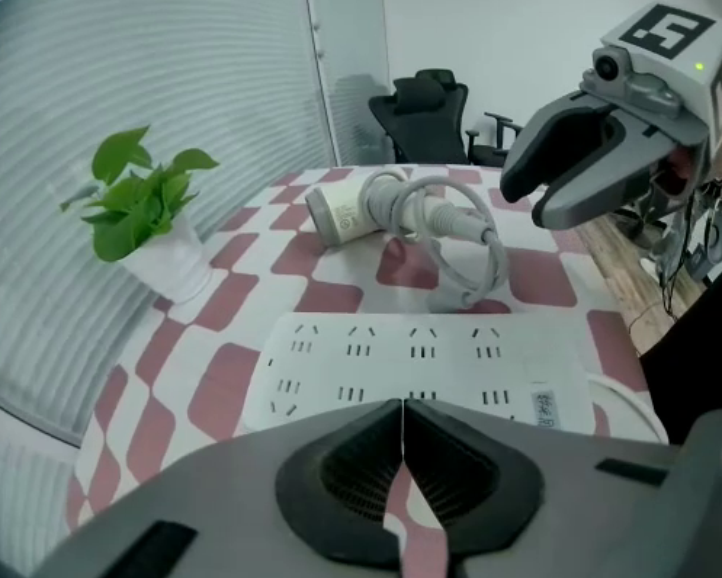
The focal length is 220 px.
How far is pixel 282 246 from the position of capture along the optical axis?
1.000ft

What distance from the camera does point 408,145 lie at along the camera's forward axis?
0.89 m

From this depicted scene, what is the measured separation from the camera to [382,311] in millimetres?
197

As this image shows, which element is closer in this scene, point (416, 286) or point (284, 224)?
point (416, 286)

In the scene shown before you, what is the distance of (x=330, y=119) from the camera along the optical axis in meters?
0.73

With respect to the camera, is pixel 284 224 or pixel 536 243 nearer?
pixel 536 243

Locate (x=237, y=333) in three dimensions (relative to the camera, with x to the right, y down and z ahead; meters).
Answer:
(-0.129, 0.045, 0.216)

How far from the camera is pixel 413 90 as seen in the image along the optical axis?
80.0 centimetres

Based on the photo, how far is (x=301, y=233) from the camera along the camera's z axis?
0.32 meters

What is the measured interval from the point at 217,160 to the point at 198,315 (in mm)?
354

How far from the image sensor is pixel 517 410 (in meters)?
0.09

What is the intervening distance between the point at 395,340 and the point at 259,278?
20.1cm

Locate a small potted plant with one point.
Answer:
(150, 211)

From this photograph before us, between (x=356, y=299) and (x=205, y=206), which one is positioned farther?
(x=205, y=206)

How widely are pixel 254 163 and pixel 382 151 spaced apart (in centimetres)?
114.7

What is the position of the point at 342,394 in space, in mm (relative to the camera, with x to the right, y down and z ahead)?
(-13, 64, 127)

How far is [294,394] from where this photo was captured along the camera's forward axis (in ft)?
0.43

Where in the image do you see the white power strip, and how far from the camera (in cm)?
[429, 359], 12.9 cm

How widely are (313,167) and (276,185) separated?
30.3 centimetres
